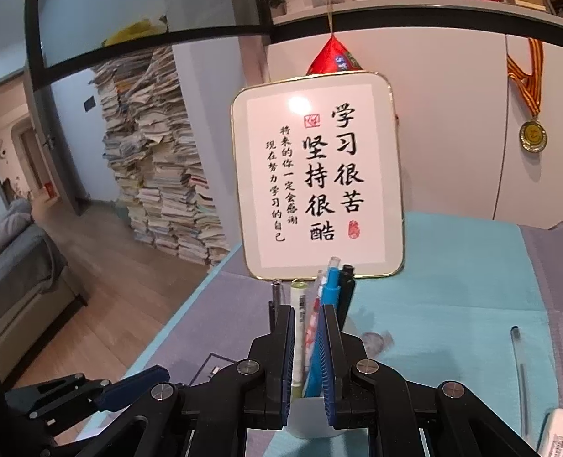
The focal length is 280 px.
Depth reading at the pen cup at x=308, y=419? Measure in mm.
Around 146mm
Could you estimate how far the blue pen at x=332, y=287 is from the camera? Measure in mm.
Around 152mm
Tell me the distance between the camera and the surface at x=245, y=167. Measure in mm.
Around 334mm
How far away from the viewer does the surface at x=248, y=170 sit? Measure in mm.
Around 335mm
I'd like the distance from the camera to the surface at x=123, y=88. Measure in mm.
Around 999mm
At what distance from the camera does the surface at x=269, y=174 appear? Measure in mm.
Around 328mm
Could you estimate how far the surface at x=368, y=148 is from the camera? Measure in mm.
Around 294mm
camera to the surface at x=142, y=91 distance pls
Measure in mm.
Around 903mm
